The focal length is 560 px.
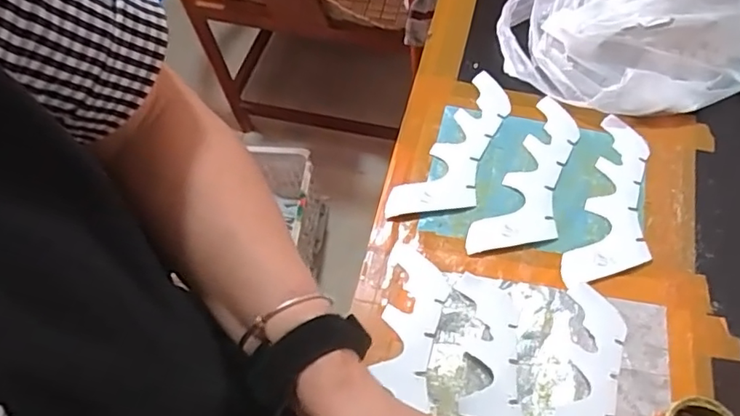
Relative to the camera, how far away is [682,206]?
0.556 metres

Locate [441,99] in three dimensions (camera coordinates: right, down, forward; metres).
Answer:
(0.087, -0.129, 0.655)

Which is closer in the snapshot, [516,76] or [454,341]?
[454,341]

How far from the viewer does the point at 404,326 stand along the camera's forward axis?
0.532m

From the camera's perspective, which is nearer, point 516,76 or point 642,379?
point 642,379

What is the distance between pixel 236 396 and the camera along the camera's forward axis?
305 millimetres

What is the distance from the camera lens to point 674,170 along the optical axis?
1.895ft

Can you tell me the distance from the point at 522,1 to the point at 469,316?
0.420 meters

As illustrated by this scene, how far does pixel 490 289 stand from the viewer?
539 millimetres

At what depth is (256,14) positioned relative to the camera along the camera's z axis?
1.208 meters

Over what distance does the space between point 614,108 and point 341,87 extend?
954 mm

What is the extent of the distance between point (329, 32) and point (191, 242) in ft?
3.094

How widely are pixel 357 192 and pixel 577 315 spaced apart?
0.957 meters

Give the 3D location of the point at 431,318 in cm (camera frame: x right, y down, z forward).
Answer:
(6.1, 10.6, 53.2)

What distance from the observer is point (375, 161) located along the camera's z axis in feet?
4.708

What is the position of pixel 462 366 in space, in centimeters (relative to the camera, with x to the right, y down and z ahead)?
(8.7, 14.5, 50.8)

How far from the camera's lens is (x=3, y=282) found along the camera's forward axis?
206 millimetres

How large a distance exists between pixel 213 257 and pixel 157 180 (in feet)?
0.165

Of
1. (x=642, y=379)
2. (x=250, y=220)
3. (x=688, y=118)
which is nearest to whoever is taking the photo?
(x=250, y=220)

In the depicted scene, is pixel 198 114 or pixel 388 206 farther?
pixel 388 206

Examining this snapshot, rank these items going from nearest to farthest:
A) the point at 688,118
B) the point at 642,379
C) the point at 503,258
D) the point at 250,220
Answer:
the point at 250,220, the point at 642,379, the point at 503,258, the point at 688,118

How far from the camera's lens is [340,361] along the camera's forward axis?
11.49 inches

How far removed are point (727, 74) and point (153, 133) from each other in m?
0.628
